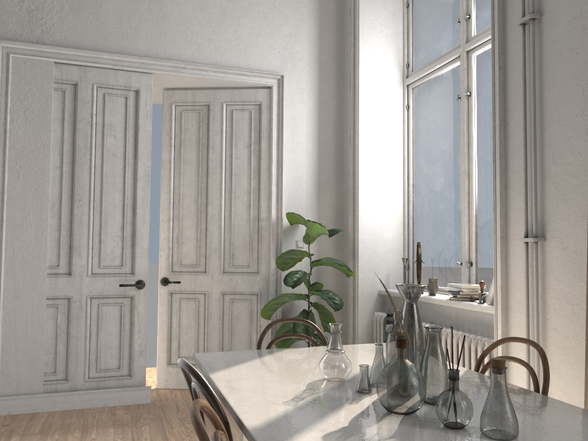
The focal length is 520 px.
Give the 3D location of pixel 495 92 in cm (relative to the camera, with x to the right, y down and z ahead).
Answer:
(116, -74, 301)

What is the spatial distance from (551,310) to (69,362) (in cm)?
357

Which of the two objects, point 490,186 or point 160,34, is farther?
point 160,34

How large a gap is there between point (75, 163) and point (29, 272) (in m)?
0.95

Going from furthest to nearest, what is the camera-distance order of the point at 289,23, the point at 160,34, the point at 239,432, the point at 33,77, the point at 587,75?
1. the point at 289,23
2. the point at 160,34
3. the point at 33,77
4. the point at 239,432
5. the point at 587,75

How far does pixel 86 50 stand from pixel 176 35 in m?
0.77

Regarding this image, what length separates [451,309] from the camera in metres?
3.80

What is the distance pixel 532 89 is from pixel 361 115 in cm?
218

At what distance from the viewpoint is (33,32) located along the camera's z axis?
4.25 meters

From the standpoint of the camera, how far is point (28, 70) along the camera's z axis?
4226 mm

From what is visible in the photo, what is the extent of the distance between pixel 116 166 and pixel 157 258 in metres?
41.7

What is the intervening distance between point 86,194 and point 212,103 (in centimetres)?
144

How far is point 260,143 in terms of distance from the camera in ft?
16.0

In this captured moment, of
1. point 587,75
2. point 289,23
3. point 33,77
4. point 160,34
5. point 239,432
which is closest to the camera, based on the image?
point 587,75

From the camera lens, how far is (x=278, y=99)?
192 inches

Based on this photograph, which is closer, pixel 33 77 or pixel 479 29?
pixel 479 29

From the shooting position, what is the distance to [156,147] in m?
43.4

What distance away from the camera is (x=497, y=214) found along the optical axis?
117 inches

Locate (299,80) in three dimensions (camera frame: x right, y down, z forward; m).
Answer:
(0.05, -1.34, 4.97)

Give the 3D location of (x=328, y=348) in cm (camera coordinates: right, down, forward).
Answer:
(14, 51, 206)

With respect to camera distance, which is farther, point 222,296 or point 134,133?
point 222,296

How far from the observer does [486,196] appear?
3825 mm

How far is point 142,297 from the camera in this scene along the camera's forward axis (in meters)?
4.43
